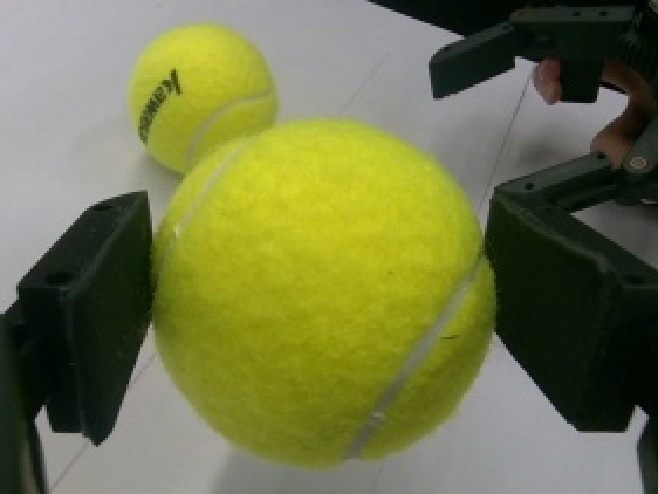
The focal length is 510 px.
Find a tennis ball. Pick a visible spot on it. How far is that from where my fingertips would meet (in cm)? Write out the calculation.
Where the fingertips would meet: pixel (307, 249), depth ≈ 10.8 cm
Tennis ball: pixel (321, 275), depth ≈ 8.6 cm
Forward = object depth − fingertip depth = 8.6 − 10.8 = -2.2 cm
Right of the fingertips ≈ 0.2 cm
Down from the fingertips ≈ 0.5 cm
Distance = √(forward² + right² + down²) = √((-2.2)² + 0.2² + 0.5²) = 2.3 cm
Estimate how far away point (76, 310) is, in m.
0.074
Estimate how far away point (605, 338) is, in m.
0.078
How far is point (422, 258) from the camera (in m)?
0.089
